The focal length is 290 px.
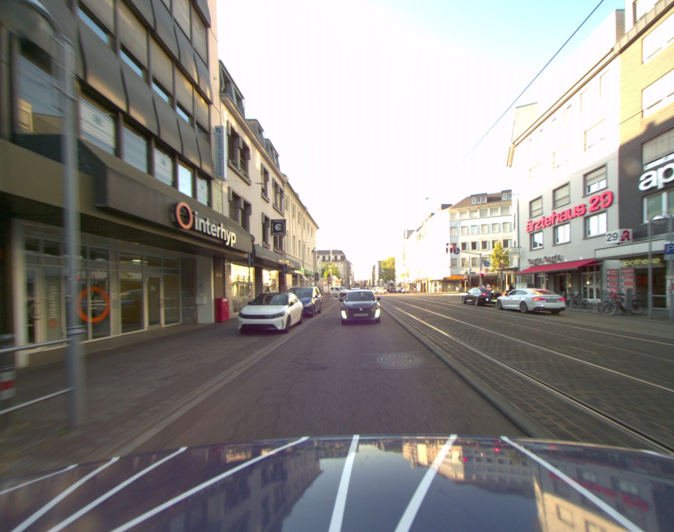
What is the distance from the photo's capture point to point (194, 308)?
1339cm

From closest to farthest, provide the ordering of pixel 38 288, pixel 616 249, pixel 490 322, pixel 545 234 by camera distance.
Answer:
pixel 38 288
pixel 490 322
pixel 616 249
pixel 545 234

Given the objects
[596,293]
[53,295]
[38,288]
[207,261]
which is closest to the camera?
[53,295]

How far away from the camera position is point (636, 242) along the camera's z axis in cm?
1587

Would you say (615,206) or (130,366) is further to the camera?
(615,206)

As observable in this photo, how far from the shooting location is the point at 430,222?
66528 mm

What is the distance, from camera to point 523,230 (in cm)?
2794

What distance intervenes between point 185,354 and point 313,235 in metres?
35.9

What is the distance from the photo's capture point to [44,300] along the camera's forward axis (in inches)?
315

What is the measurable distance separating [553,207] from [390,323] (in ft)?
68.0

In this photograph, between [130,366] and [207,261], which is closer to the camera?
[130,366]

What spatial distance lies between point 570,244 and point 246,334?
2447 cm

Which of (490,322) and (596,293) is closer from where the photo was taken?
(490,322)

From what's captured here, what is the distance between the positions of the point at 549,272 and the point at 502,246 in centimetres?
3334

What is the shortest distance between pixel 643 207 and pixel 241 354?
22466 millimetres

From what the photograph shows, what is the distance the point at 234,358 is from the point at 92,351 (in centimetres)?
440

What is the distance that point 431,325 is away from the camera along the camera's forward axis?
1097cm

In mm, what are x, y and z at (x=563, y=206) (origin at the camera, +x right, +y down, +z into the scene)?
(18248, -4725, 22263)

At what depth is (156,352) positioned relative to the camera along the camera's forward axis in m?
7.92

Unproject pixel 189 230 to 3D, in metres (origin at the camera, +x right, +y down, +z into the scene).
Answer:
(-4.21, -0.98, 8.77)

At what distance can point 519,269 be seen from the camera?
2849 centimetres

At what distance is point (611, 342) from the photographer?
6.93 meters

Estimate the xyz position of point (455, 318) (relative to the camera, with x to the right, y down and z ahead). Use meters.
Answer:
(5.61, 2.48, 12.95)
